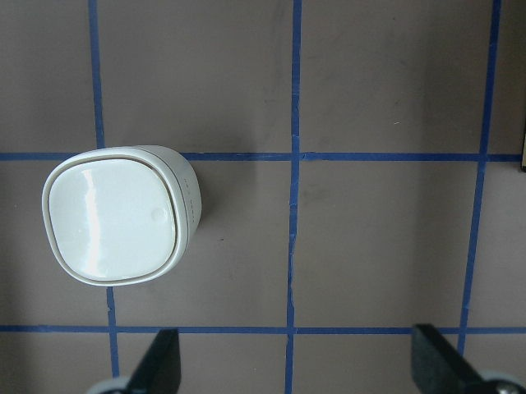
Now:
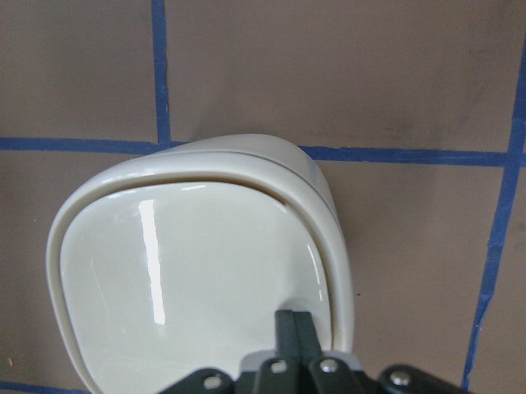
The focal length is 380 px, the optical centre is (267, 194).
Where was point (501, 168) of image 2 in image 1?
[290, 161]
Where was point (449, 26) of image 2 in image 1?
[253, 88]
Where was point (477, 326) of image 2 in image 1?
[291, 254]
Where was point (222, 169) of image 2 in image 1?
[121, 154]
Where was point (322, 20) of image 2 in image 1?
[188, 84]
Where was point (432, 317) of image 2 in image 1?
[265, 250]
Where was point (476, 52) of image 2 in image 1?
[268, 101]
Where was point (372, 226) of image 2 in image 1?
[226, 197]
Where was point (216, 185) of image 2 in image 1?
[119, 160]
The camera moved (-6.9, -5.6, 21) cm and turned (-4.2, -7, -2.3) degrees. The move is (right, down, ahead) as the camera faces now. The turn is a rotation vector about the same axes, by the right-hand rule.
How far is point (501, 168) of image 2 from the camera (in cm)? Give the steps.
Match in image 1: (290, 161)
Lens distortion: small
With the camera's turn undone = (290, 161) rotated by (4.2, 7, 2.3) degrees = (340, 134)
Parallax in x = 340 - 501 = -161 px
Pixels from centre = 340 - 267 = 73 px
Depth = (focal length × move right - pixels from centre × move ahead) / parallax = (380 × (-6.9) - 73 × 21) / (-161) = (-2622 - 1533) / (-161) = -4155 / (-161) = 25.8 cm
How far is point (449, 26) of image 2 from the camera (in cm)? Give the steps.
Match in image 1: (253, 88)
Lens distortion: small
With the camera's turn undone = (253, 88) rotated by (4.2, 7, 2.3) degrees = (305, 57)
Parallax in x = 305 - 449 = -144 px
Pixels from centre = 305 - 267 = 38 px
Depth = (focal length × move right - pixels from centre × move ahead) / parallax = (380 × (-6.9) - 38 × 21) / (-144) = (-2622 - 798) / (-144) = -3420 / (-144) = 23.8 cm
